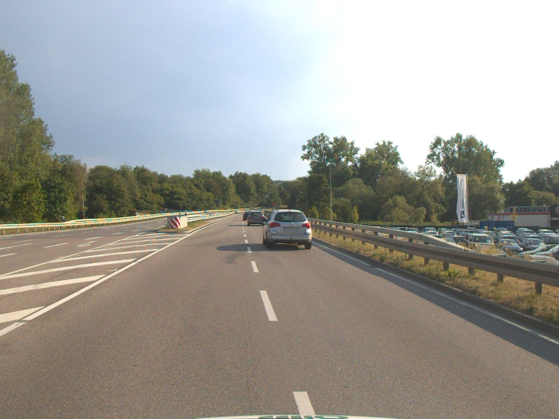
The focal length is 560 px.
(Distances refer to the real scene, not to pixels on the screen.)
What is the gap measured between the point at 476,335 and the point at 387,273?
22.9 ft

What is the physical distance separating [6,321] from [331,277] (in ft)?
23.9

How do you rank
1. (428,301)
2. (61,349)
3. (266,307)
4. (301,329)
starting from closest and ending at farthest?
(61,349) < (301,329) < (266,307) < (428,301)

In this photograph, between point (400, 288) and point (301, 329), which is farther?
point (400, 288)

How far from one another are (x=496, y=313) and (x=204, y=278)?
20.9 ft

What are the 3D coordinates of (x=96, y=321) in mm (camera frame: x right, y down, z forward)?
(-2483, 1443, 7627)

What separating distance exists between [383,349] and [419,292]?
4.65 metres

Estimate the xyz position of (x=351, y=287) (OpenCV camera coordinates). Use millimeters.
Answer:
(1448, 1489, 11301)

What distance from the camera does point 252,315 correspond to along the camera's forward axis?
821cm

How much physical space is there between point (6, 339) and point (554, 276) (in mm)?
7412

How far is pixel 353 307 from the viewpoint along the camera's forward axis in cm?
909

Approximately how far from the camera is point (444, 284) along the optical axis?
438 inches

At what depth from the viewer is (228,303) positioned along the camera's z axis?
9.34 metres

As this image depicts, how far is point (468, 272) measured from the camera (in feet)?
39.7

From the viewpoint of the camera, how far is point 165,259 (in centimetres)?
1699

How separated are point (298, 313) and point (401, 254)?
31.0ft

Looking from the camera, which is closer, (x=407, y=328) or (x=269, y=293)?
(x=407, y=328)

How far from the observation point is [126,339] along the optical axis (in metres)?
6.59

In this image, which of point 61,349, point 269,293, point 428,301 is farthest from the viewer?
point 269,293

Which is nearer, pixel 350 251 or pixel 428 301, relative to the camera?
pixel 428 301

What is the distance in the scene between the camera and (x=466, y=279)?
11.3 metres

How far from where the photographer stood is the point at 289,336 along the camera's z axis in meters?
6.96

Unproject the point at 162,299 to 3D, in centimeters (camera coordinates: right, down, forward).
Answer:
(-199, 146, 956)
